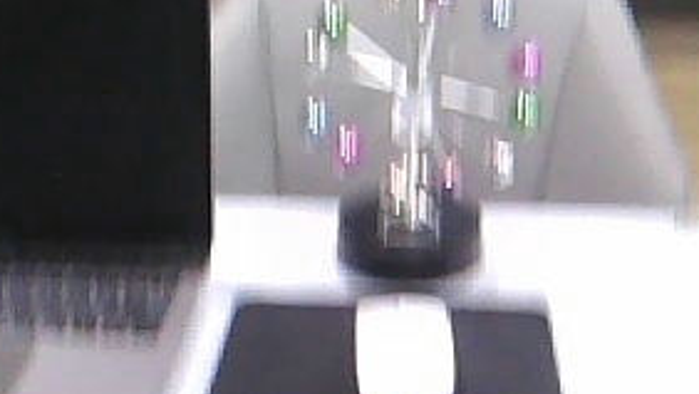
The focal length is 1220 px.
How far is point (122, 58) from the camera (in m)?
0.822
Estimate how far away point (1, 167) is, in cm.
84.9
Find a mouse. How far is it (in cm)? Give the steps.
Pixel: (405, 348)
Opposite edges: (355, 358), (454, 358)
Size in pixels = 454 − 355 = 99 px
Physical size ≈ 5.8 cm
Distance from the camera = focal length × physical size ÷ size in pixels = 1220 × 5.8 ÷ 99 = 71.5 cm
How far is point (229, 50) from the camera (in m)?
1.061
